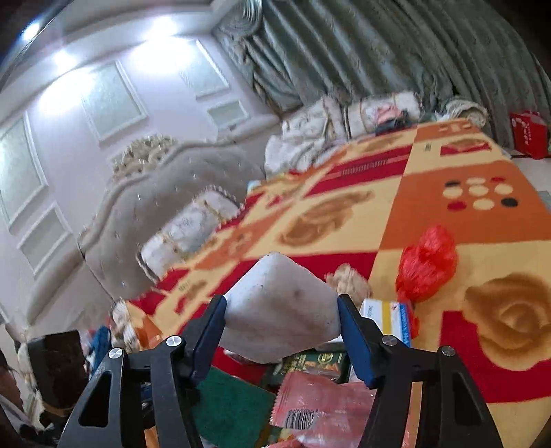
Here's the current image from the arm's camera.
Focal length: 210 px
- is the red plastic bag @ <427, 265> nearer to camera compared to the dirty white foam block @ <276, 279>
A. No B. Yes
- A
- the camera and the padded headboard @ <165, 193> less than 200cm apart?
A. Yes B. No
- A
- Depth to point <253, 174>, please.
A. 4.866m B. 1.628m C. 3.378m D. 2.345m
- B
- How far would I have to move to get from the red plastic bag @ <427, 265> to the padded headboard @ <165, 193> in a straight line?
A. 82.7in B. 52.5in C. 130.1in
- B
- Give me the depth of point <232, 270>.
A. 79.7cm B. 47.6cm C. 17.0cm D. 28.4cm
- B
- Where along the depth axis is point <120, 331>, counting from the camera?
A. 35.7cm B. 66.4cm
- B
